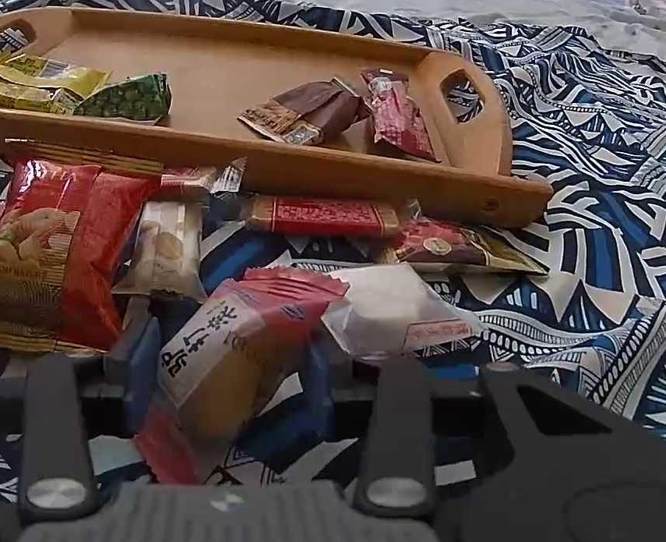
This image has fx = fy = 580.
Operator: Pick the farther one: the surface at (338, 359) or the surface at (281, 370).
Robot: the surface at (281, 370)
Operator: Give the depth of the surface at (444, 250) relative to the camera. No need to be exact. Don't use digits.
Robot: two hundred thirty-two millimetres
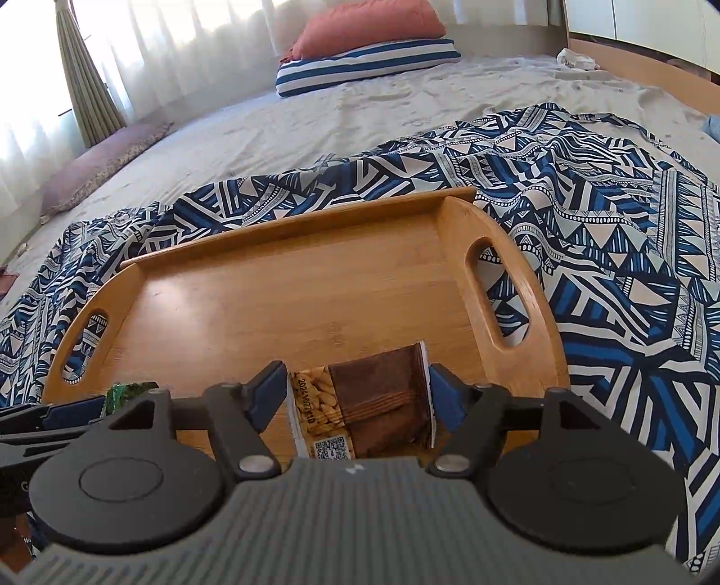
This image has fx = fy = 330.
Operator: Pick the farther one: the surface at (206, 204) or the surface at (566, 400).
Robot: the surface at (206, 204)
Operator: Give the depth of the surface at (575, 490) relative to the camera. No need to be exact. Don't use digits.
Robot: forty-two millimetres
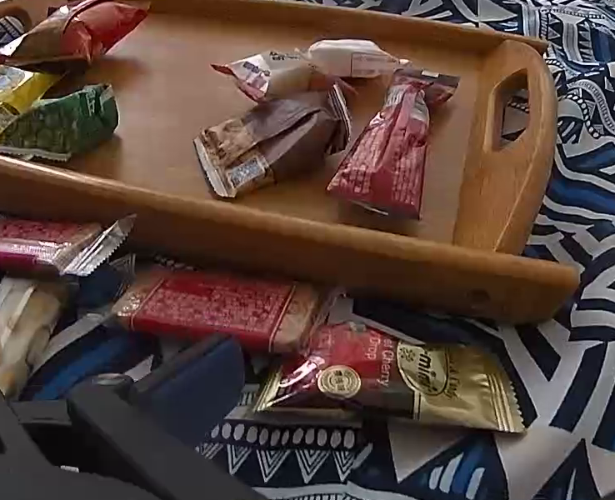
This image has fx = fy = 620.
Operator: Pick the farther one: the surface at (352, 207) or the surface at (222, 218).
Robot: the surface at (352, 207)
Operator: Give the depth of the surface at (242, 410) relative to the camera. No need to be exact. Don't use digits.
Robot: one hundred seventy-one millimetres
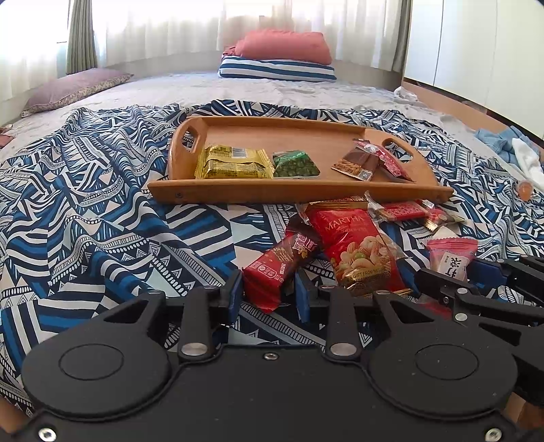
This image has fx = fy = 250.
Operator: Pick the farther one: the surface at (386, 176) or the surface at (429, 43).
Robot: the surface at (429, 43)
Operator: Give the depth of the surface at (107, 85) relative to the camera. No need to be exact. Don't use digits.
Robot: one thousand ninety-six millimetres
